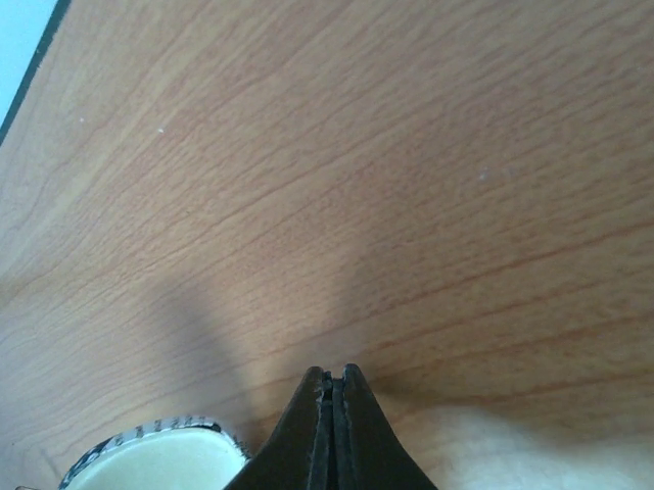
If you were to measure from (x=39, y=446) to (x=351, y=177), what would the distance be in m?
0.354

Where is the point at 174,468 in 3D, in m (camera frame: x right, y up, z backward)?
(-0.042, -0.062, -0.109)

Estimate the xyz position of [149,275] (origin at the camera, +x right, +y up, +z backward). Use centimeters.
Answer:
(-6.8, -1.2, -15.2)

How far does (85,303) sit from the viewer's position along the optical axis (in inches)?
7.68

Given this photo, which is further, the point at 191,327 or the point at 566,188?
the point at 191,327

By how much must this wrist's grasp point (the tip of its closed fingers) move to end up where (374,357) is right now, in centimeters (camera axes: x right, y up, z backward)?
(1.0, 0.5, -0.1)

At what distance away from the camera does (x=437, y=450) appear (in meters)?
0.091

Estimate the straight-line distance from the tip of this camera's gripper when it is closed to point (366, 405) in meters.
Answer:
0.026

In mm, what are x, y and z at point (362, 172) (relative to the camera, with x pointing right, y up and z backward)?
(8, 16, -88)

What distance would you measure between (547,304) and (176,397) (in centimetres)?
14.3

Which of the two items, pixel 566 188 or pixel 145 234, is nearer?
pixel 566 188

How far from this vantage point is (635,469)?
0.068 meters

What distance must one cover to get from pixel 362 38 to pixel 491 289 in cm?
5.7

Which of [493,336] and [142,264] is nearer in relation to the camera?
[493,336]

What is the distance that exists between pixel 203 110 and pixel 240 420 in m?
0.101

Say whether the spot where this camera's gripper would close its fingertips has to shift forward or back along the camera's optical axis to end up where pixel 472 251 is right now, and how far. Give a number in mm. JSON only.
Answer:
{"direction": "back", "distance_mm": 19}

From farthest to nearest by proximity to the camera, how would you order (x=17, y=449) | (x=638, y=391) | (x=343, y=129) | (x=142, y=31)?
1. (x=17, y=449)
2. (x=142, y=31)
3. (x=343, y=129)
4. (x=638, y=391)

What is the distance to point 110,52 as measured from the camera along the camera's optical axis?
5.41 inches

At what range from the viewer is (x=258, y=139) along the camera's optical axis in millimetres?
105

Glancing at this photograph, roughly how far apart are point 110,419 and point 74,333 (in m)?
0.050

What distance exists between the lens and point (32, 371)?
275mm

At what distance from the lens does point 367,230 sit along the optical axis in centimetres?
9.0

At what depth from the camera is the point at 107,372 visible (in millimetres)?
196

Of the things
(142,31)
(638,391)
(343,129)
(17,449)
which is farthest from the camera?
(17,449)

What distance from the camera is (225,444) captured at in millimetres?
108

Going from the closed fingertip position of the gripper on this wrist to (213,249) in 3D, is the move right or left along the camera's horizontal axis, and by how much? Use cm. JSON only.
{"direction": "left", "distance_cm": 3.7}
